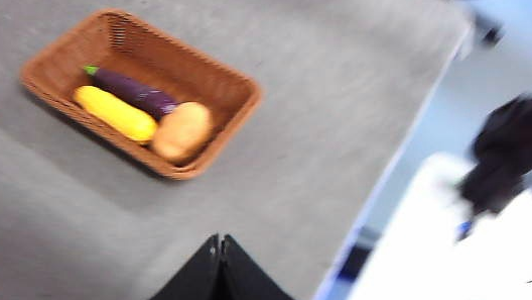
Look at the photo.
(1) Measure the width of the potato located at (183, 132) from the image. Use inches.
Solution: ~2.4 in
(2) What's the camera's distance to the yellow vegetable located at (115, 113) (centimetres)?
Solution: ~60.1 cm
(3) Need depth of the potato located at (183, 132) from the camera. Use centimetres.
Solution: ~57.9 cm
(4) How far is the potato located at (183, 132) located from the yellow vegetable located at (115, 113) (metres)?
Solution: ~0.098 m
